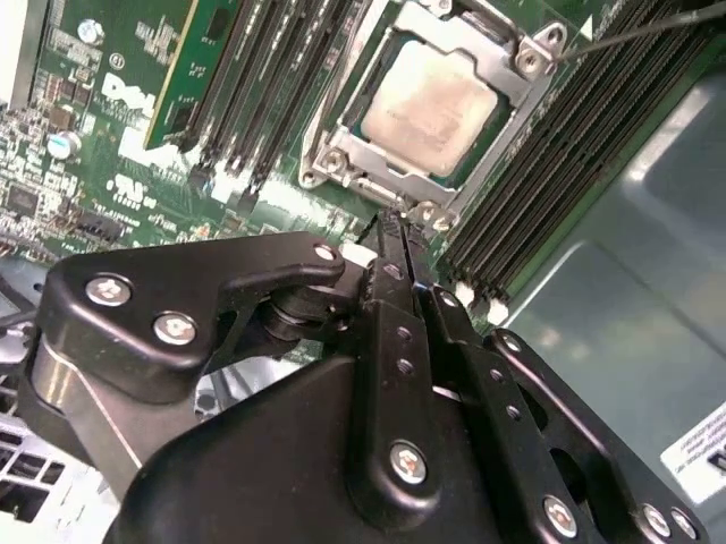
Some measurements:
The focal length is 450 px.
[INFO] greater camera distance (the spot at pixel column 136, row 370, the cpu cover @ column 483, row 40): the cpu cover @ column 483, row 40
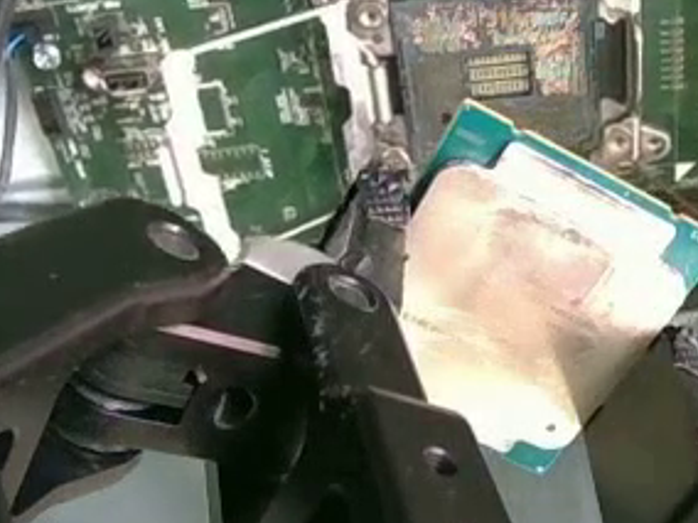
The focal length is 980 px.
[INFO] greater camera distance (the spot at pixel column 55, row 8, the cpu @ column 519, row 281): the spot at pixel column 55, row 8
